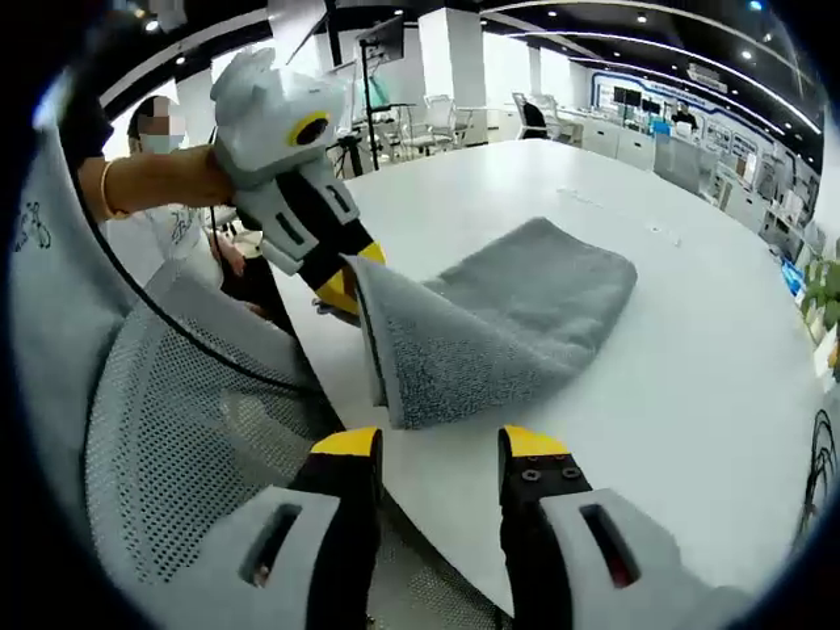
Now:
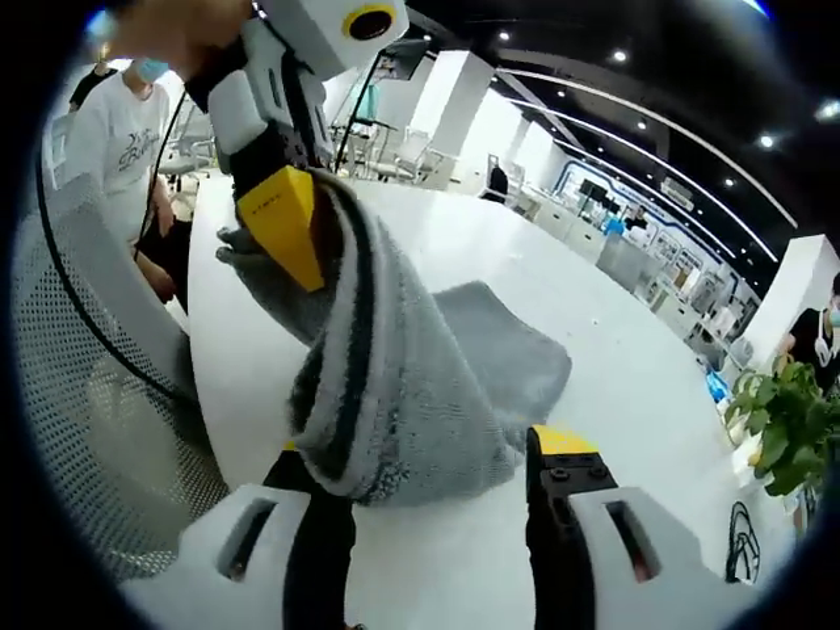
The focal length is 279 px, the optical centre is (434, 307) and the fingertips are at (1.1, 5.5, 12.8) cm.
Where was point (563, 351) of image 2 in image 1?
[626, 261]
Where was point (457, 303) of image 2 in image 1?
[520, 241]
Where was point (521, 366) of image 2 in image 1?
[584, 283]
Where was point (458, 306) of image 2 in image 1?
[522, 243]
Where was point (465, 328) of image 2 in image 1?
[529, 261]
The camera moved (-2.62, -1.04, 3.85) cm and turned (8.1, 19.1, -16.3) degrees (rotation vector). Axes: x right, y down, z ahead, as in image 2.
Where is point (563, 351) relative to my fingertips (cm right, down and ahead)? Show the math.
Same point in image 1: (626, 261)
Lens distortion: too large to triangulate
Estimated depth ≈ 32.1 cm
Right of the camera ≈ 16.3 cm
Down from the camera ≈ 5.5 cm
Offset = (right, down, depth) - fingertips = (16.3, 5.5, 32.1) - (1.1, 5.5, 12.8) = (15.2, 0.0, 19.3) cm
Would the fingertips close on that exact spot? no
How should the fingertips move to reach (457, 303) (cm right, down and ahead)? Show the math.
Same point in image 1: (520, 241)
Lens distortion: too large to triangulate
Estimated depth ≈ 32.8 cm
Right of the camera = (x - centre x) * depth / focal length = (457 - 434) * 32.8 / 279 = 2.7 cm
Down from the camera = (y - centre y) * depth / focal length = (303 - 307) * 32.8 / 279 = -0.5 cm
Offset = (right, down, depth) - fingertips = (2.7, -0.5, 32.8) - (1.1, 5.5, 12.8) = (1.6, -6.0, 20.0) cm
Would the fingertips close on that exact spot? no
